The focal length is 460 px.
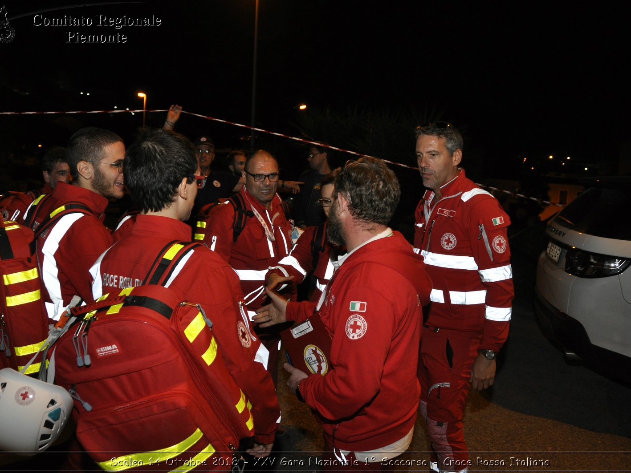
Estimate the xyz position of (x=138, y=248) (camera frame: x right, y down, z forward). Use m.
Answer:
(-0.72, 0.05, 1.90)

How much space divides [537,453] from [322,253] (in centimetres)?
240

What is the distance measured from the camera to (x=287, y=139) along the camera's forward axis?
13965 millimetres

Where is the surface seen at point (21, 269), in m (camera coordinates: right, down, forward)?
(-1.47, 0.17, 2.37)

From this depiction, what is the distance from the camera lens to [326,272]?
3489 millimetres

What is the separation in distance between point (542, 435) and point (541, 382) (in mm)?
1148

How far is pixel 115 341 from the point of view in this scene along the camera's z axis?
1.51 metres

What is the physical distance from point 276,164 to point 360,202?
2.40 meters

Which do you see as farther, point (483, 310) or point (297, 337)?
point (483, 310)

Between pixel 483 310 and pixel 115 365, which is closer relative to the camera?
pixel 115 365

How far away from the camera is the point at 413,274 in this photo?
210 cm

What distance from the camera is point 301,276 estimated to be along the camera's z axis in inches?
141

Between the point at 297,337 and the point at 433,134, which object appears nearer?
the point at 297,337

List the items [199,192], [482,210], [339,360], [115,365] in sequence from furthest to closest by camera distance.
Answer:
[199,192] → [482,210] → [339,360] → [115,365]

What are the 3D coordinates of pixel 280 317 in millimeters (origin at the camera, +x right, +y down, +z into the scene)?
(-195, 462, 2637)

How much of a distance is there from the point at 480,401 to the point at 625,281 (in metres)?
1.76

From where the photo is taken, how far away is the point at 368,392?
1.87 metres

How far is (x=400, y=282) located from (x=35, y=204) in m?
2.56

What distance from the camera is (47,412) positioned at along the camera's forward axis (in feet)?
5.04

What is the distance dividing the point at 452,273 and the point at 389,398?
1458mm

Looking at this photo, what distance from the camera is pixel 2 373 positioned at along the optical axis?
160cm

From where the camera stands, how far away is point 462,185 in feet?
11.1

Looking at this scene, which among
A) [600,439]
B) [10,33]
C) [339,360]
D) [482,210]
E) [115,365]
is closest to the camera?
[115,365]
